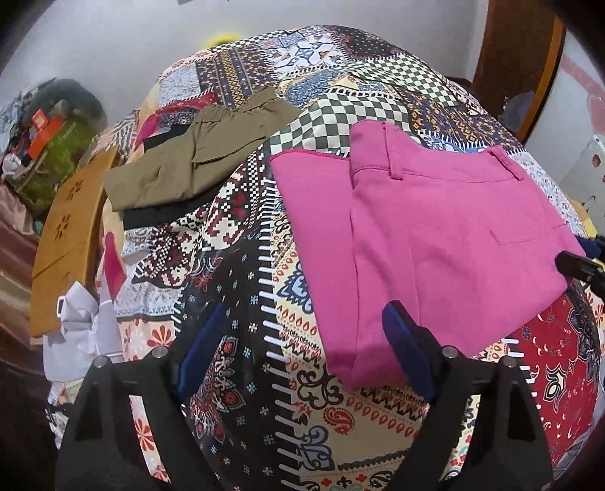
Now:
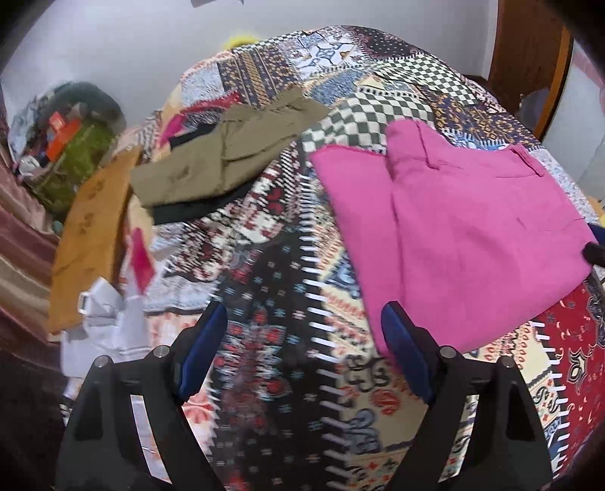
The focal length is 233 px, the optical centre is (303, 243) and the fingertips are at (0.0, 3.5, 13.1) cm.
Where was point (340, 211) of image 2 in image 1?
[299, 219]
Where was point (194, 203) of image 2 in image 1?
[163, 207]
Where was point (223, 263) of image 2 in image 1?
[189, 269]
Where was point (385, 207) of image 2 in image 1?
[344, 214]
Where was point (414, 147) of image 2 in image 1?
[377, 150]
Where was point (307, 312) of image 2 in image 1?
[260, 325]
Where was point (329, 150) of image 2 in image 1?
[291, 154]
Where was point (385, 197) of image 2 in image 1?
[345, 204]
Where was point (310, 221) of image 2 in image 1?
[269, 229]
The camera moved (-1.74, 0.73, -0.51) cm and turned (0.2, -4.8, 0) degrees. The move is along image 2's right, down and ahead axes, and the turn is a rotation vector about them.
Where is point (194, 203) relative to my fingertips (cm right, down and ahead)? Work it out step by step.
Match in image 1: (163, 207)
Lens distortion: too large to triangulate
Depth ≈ 30.5 cm
Right of the camera ≈ -15.7 cm
Down from the camera ≈ -5.8 cm
From the fingertips = (right, down, depth) - fingertips = (-15.7, -5.8, 30.5) - (0.0, 3.5, 13.1) = (-15.7, -9.3, 17.4) cm
Would the fingertips close on that exact spot? no
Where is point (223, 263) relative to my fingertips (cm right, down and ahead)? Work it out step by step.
Match in image 1: (189, 269)
Lens distortion: too large to triangulate
Depth ≈ 27.6 cm
Right of the camera ≈ -10.0 cm
Down from the camera ≈ 2.5 cm
From the fingertips = (right, down, depth) - fingertips = (-10.0, 2.5, 27.6) - (0.0, 3.5, 13.1) = (-10.0, -1.0, 14.5) cm
Would the fingertips close on that exact spot? no
